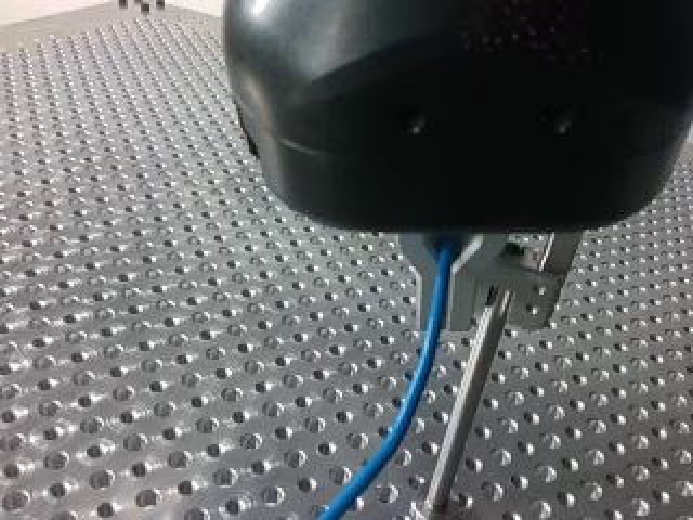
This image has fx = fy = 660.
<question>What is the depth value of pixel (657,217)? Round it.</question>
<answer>The depth is 51 centimetres.</answer>
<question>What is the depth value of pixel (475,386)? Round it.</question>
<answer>The depth is 22 centimetres.</answer>
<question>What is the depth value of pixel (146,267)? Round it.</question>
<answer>The depth is 37 centimetres.</answer>
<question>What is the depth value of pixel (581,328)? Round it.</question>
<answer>The depth is 37 centimetres.</answer>
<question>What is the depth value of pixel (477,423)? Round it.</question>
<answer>The depth is 30 centimetres.</answer>
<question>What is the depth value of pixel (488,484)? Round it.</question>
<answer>The depth is 27 centimetres.</answer>
